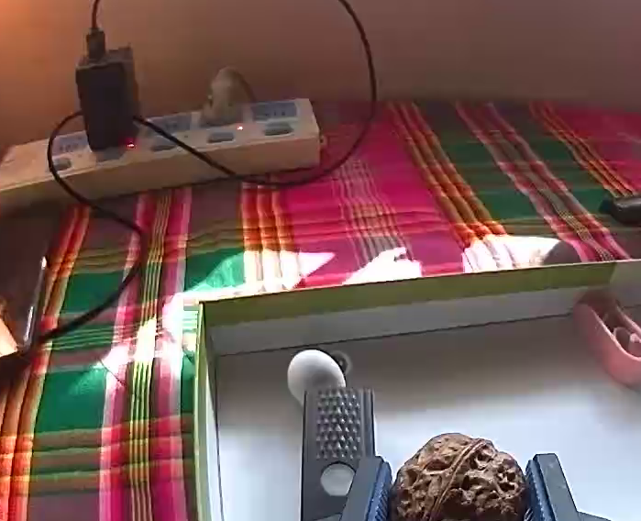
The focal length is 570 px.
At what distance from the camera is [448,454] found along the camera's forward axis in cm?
10.6

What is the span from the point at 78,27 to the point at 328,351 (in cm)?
37.6

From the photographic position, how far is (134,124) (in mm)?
397

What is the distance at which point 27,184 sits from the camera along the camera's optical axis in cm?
37.0

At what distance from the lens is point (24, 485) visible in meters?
0.211

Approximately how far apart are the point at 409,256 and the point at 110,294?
0.173m

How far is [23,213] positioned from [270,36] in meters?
0.248

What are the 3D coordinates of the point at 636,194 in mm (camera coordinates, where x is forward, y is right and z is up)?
(370, 230, 54)

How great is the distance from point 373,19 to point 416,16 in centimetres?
3.8

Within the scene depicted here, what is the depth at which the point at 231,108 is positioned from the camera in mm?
417

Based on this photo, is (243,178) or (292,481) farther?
(243,178)

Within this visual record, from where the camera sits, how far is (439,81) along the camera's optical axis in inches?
19.93

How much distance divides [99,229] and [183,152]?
78 mm

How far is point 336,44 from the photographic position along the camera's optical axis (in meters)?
0.477

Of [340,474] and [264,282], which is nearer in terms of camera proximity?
[340,474]

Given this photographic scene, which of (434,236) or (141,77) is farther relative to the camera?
(141,77)

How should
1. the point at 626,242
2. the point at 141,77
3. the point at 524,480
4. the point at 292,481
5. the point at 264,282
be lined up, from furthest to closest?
the point at 141,77
the point at 626,242
the point at 264,282
the point at 292,481
the point at 524,480

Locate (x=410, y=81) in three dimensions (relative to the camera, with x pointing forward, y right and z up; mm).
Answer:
(503, 77, 167)

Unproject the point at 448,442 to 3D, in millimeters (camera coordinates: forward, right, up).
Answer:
(110, 26, -38)

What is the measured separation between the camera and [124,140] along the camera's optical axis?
1.301 feet

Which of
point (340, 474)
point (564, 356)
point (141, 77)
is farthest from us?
point (141, 77)

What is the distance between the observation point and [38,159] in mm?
396

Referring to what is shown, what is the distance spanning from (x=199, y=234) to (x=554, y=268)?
20.9cm
